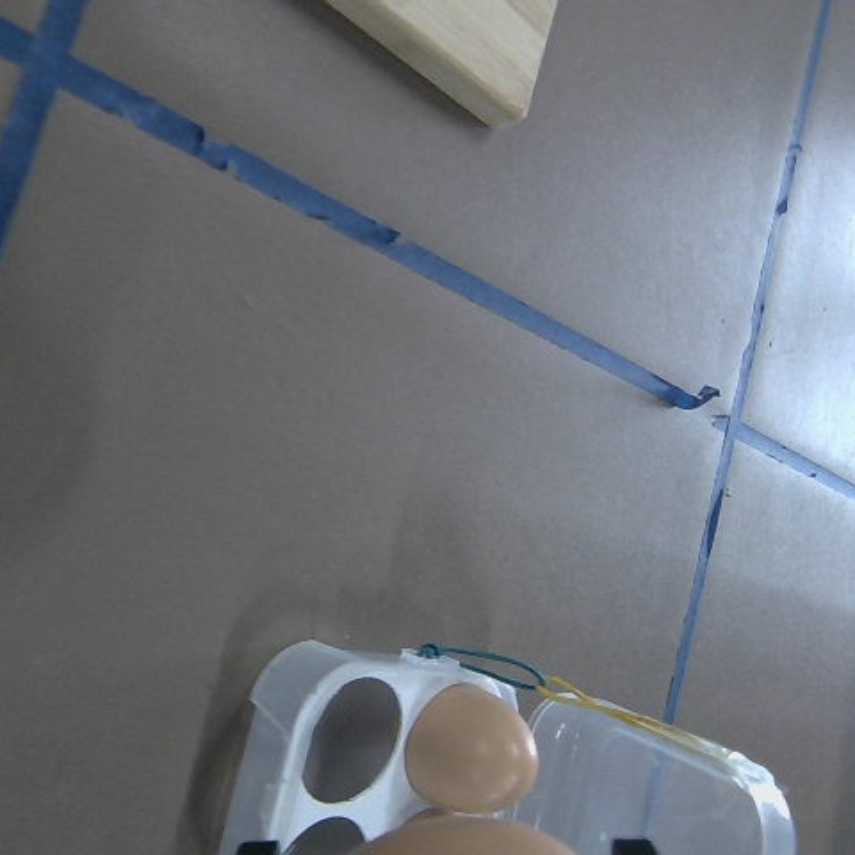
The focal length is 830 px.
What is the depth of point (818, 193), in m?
0.52
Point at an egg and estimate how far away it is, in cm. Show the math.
Location: (471, 749)
Edges: (418, 719), (526, 791)
Apparent span = sqrt((526 - 418)^2 + (791 - 719)^2) = 130 px
Physical span: about 4.5 cm
Depth = focal length * physical span / apparent span = 830 * 4.5 / 130 = 28.7 cm
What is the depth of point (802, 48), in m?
0.49
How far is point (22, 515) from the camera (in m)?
0.23
